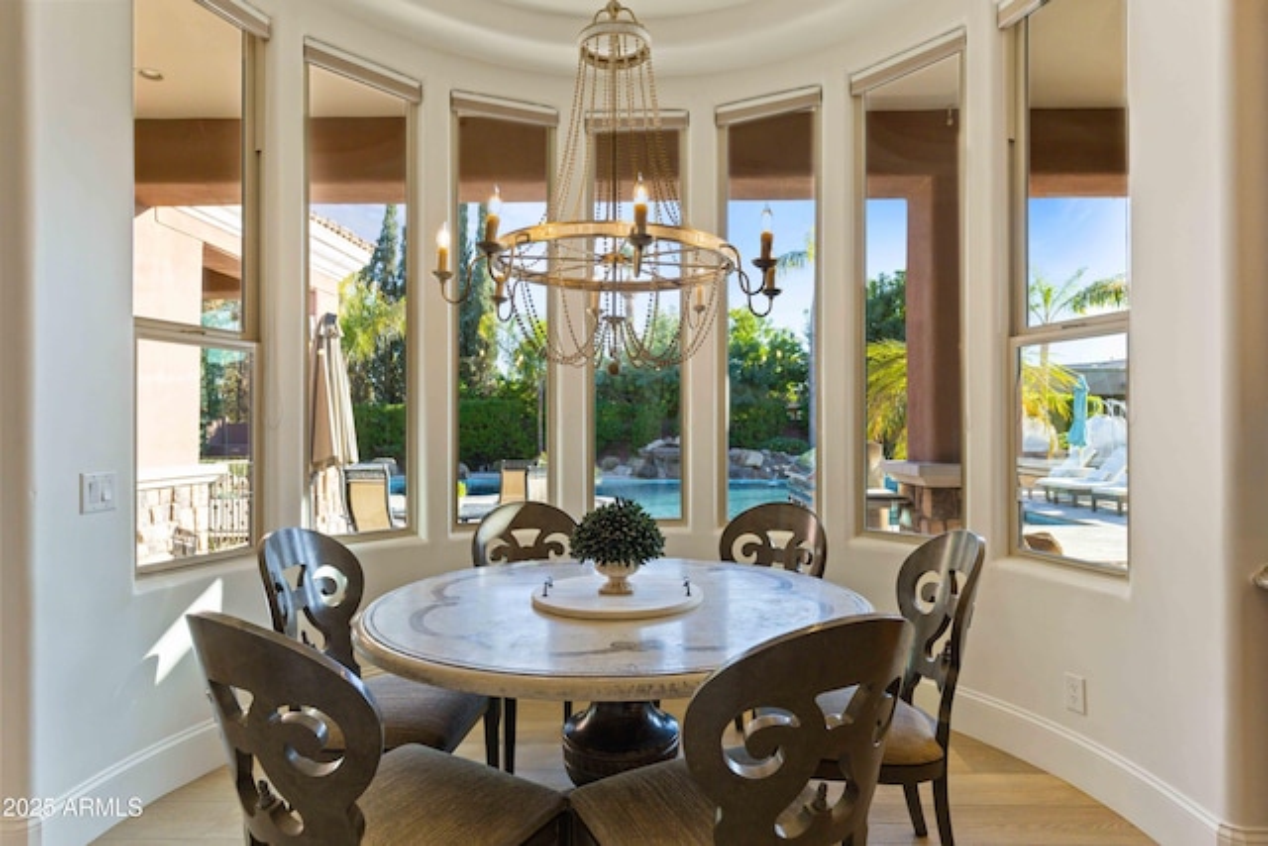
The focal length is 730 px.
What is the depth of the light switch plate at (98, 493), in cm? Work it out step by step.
Endpoints: (98, 472), (98, 512)
Physical size ≈ 12.9 cm
Apparent size = 512 - 472 = 40 px
Distance = focal length · physical size / apparent size = 730 · 12.9 / 40 = 235.4 cm
